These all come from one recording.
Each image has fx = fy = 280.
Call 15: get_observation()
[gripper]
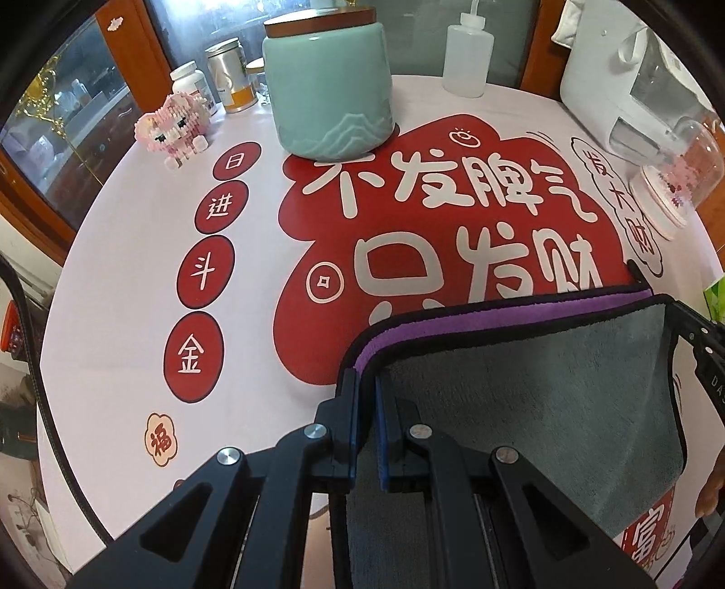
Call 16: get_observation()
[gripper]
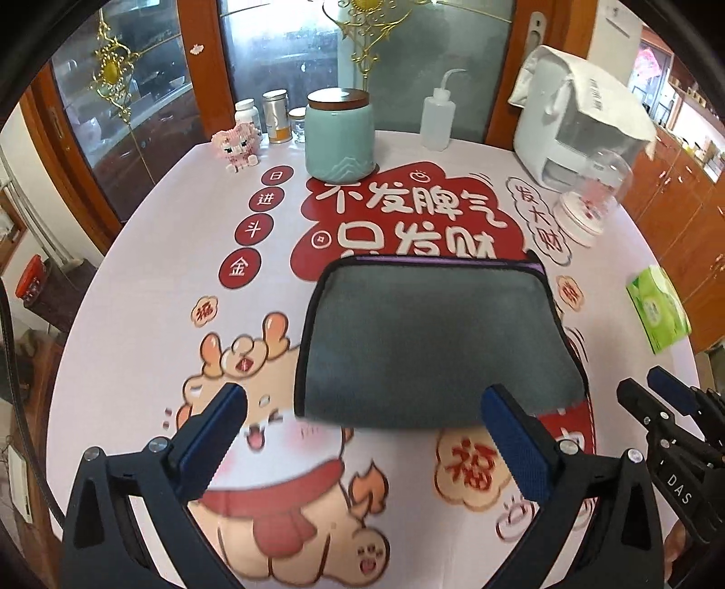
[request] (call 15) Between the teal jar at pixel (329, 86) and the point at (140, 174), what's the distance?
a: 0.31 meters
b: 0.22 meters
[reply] a
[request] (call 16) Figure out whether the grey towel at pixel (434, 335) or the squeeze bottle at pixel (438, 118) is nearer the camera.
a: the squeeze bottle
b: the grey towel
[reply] b
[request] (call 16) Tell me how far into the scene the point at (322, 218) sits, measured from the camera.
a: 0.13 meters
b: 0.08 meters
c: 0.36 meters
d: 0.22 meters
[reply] c
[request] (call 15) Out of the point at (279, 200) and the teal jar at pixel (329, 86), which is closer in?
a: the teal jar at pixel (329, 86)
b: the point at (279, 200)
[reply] a
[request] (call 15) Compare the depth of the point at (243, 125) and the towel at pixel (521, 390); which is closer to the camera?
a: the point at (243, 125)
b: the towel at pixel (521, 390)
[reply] b
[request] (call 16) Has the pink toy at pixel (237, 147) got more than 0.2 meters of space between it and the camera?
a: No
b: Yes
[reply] b
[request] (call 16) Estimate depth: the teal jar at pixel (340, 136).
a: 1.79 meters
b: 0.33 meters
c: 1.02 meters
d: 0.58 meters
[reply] b
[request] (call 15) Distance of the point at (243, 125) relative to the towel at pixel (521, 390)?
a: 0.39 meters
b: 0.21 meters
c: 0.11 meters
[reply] a
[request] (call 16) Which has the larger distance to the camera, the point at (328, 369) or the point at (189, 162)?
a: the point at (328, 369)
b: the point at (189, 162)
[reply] b
